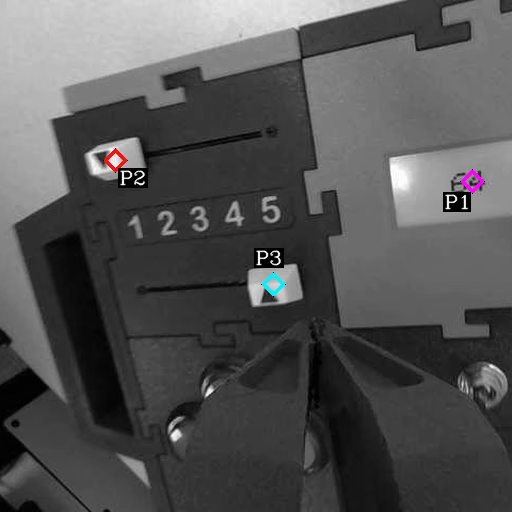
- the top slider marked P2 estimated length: 20 millimetres
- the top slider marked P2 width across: 14 millimetres
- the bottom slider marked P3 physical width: 19 millimetres
